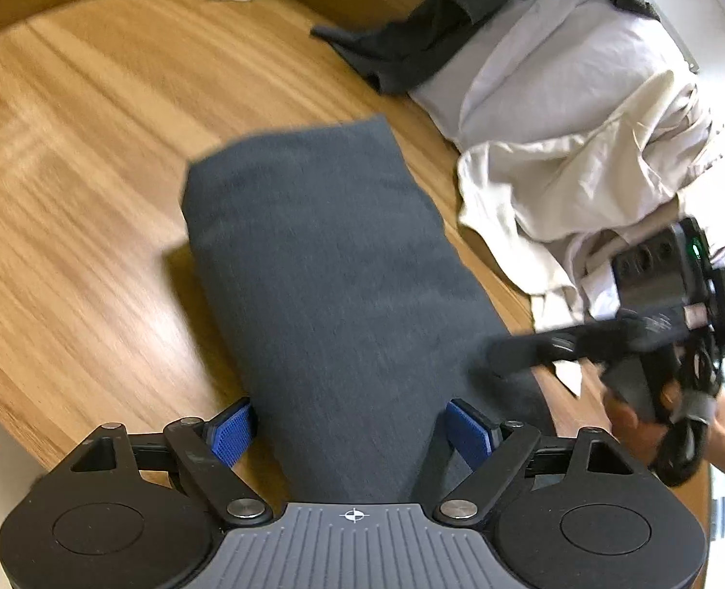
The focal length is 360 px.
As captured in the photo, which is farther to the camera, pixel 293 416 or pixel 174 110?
pixel 174 110

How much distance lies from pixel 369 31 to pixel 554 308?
42.5 cm

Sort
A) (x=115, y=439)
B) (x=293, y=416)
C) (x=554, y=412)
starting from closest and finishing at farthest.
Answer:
(x=115, y=439) < (x=293, y=416) < (x=554, y=412)

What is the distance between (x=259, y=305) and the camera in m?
0.14

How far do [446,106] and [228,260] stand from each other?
1.273 ft

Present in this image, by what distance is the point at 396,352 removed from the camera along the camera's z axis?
14.9cm

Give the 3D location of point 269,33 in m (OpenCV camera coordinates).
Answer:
(-0.101, -0.292, 0.317)

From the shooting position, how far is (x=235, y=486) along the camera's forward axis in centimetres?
6.4

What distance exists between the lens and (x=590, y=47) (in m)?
0.28

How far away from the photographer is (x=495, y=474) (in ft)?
0.23

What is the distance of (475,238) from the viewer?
1.133ft

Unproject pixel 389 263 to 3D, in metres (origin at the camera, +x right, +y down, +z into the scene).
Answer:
(0.012, -0.014, 0.162)

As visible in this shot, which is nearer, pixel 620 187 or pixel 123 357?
pixel 123 357

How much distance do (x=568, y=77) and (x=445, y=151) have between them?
184 mm

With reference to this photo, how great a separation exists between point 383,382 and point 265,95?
0.830ft

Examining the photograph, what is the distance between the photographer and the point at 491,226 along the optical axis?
36.5 centimetres

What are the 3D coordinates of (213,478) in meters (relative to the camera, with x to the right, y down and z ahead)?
(-0.032, 0.039, 0.065)

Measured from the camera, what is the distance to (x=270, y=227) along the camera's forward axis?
0.461ft

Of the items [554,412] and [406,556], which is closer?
[406,556]

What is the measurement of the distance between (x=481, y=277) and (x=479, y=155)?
0.16 meters

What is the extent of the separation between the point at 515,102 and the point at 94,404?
0.47 metres

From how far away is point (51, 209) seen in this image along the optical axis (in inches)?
5.19

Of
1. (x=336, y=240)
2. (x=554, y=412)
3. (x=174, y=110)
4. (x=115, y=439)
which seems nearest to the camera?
(x=115, y=439)
